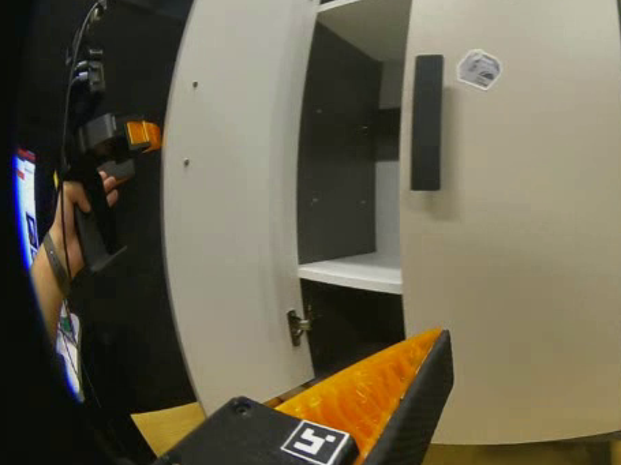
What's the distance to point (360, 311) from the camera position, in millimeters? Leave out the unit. 772
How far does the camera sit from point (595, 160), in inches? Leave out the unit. 12.7
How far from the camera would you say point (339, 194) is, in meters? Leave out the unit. 0.737
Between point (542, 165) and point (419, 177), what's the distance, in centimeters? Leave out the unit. 11.6
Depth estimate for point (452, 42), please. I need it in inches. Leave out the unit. 14.9
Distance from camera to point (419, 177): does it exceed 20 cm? yes
